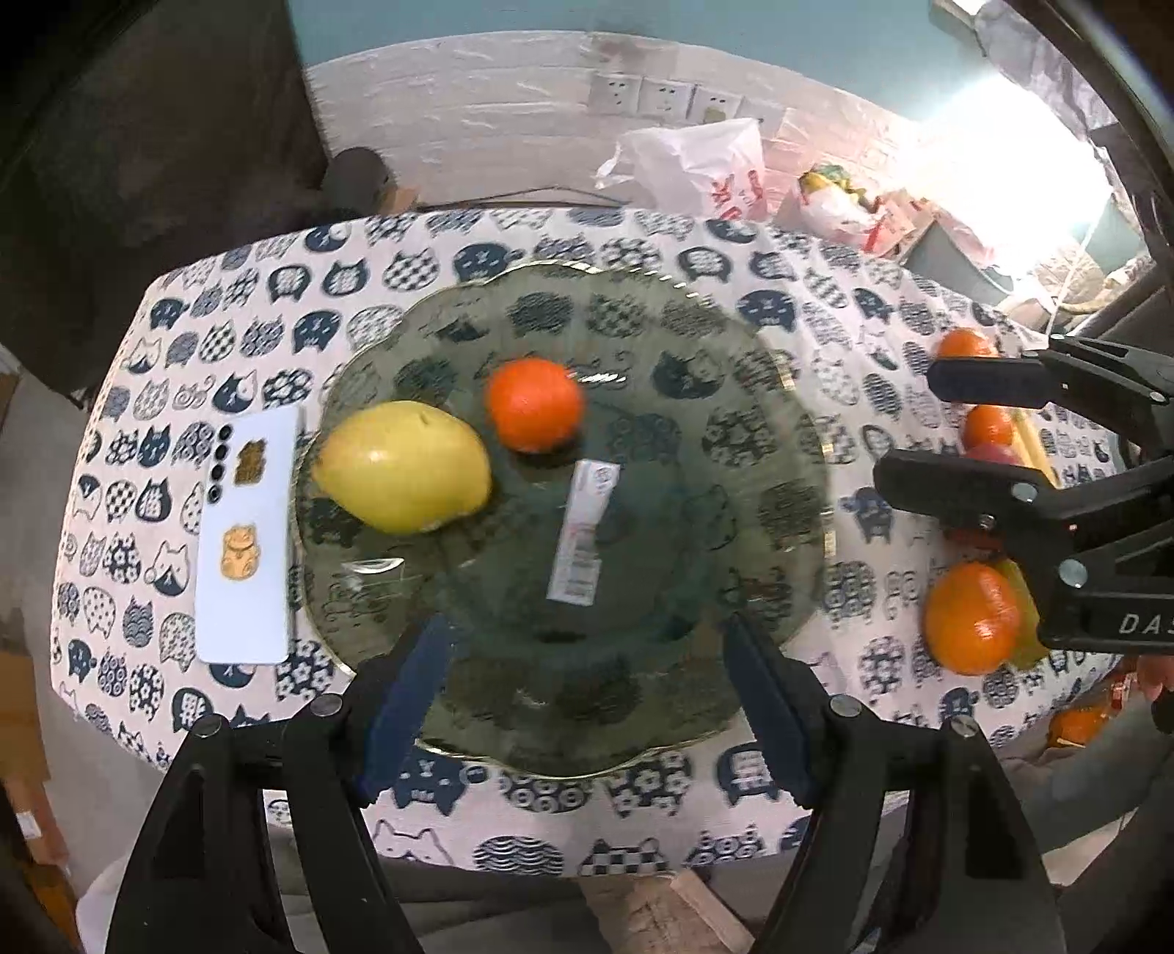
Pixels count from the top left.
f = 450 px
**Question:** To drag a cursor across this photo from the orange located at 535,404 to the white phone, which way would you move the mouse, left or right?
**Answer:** left

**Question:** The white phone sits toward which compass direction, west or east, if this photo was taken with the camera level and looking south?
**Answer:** east

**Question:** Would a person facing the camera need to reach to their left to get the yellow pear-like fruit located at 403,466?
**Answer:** no

